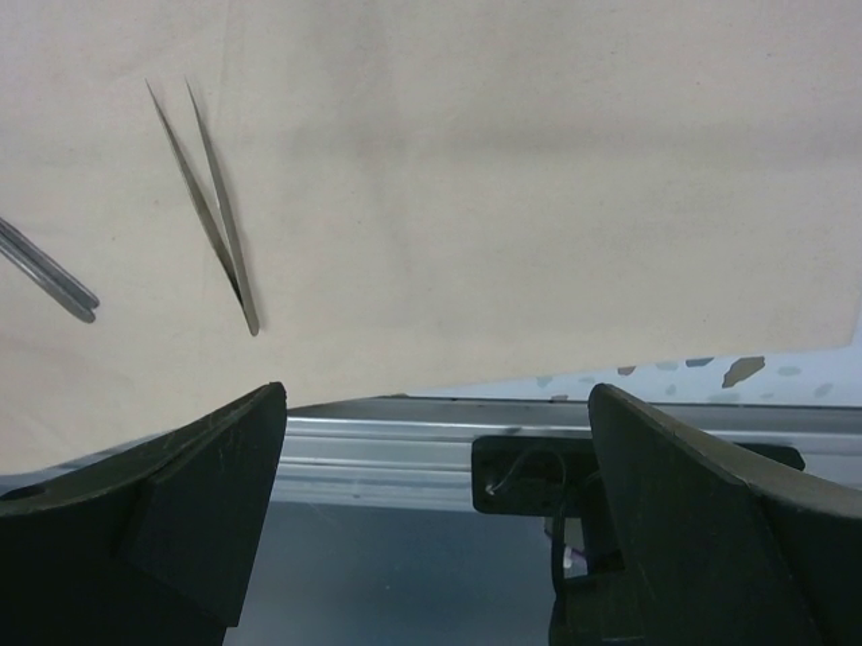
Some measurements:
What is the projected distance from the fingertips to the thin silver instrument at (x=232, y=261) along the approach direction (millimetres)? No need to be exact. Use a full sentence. Along the gripper's pointing direction, the thin silver instrument at (x=232, y=261) lies ahead of the fingertips by 121 mm.
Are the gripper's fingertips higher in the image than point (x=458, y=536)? Yes.
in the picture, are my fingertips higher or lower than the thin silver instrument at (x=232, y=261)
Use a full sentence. The fingertips are lower in the picture.
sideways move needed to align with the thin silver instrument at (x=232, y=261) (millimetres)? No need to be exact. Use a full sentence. With respect to the gripper tips, the lateral displacement of the thin silver instrument at (x=232, y=261) is 108 mm left.
